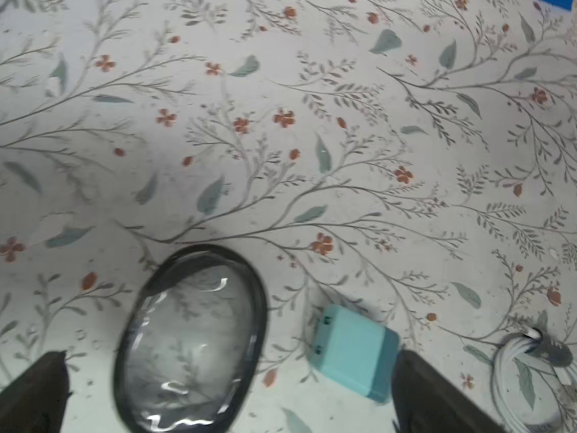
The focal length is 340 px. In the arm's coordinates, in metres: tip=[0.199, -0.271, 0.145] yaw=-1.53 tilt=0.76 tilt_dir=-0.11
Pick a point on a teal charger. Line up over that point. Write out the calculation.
Teal charger: pixel (355, 348)
Where the gripper would land: (209, 317)
Gap right in the picture ≈ 0.087 m
Gap up in the picture ≈ -0.016 m
Picture right, in the arm's axes = (cos(yaw), sin(yaw)) = (cos(-1.53), sin(-1.53)) = (0.041, -0.999)
Picture up, in the arm's axes = (-sin(yaw), cos(yaw)) = (0.999, 0.041)
Move = gap right × picture right + gap up × picture up = 0.087 × (0.041, -0.999) + (-0.016) × (0.999, 0.041) = (-0.012, -0.088) m
Goal = tip + move = (0.199, -0.271) + (-0.012, -0.088) = (0.187, -0.359) m
Length of the move = √((-0.012)² + (-0.088)²) = 0.089 m
Already lined up (within 0.02 m)? 0.089 ≥ 0.02, so no
